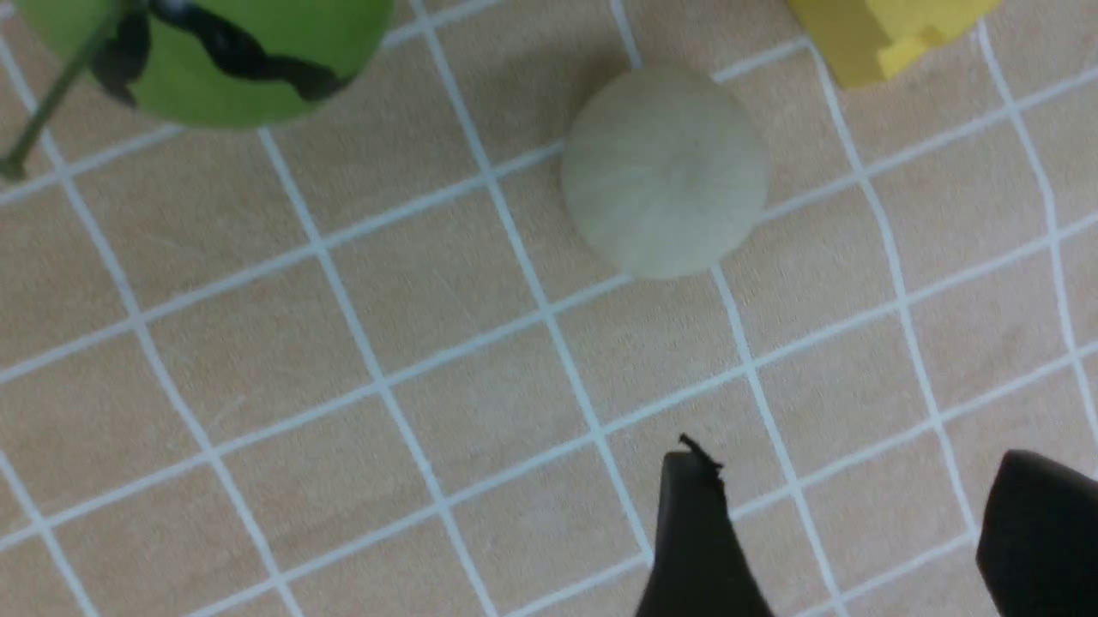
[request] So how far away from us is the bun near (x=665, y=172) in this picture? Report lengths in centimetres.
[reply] approximately 20.5 centimetres
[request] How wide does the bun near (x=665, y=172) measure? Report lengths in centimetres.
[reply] approximately 5.6 centimetres
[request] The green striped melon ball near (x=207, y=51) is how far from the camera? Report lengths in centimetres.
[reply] approximately 13.4 centimetres
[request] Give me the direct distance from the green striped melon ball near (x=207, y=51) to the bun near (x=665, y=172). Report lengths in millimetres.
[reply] approximately 114 millimetres
